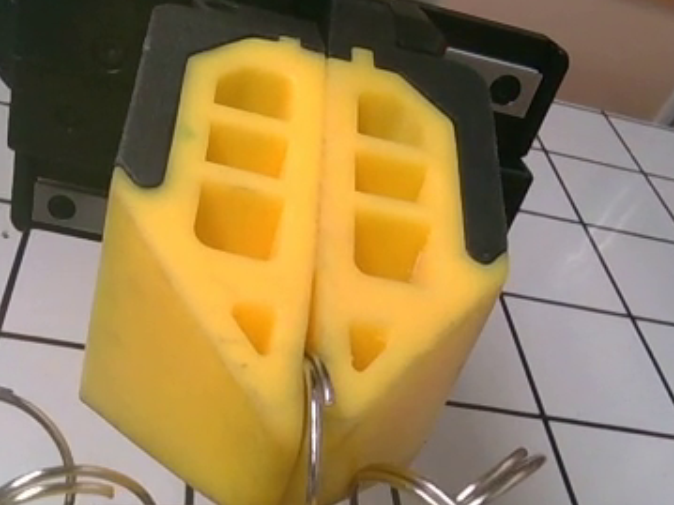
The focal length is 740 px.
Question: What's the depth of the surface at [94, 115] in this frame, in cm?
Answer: 13

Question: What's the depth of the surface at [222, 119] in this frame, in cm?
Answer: 10

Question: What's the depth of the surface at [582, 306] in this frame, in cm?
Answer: 52

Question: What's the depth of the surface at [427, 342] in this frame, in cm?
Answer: 8

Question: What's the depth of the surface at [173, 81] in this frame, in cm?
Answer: 10

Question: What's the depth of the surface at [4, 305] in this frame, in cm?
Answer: 36

